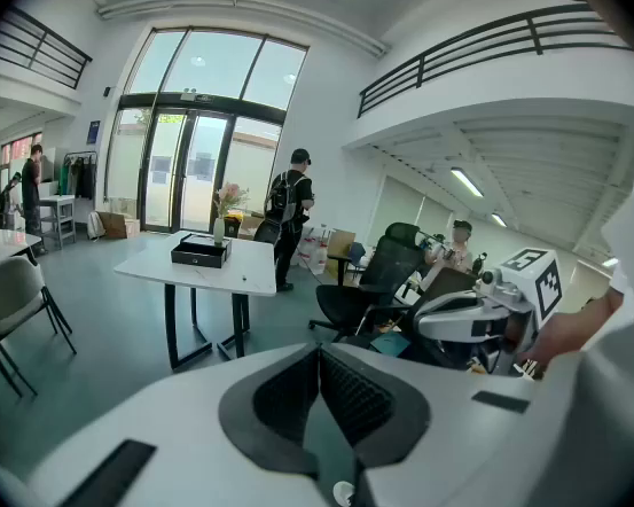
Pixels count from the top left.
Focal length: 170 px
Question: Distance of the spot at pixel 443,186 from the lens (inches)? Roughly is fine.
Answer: Maybe 157 inches.

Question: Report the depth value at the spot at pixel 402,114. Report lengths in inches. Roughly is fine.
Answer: Its depth is about 67 inches.

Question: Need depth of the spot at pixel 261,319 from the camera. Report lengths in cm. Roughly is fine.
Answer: The depth is 154 centimetres.

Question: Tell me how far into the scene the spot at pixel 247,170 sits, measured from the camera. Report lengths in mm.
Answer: Roughly 3075 millimetres from the viewpoint.

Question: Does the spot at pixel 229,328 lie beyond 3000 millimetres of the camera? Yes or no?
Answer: no

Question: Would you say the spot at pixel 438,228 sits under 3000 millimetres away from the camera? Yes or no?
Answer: no

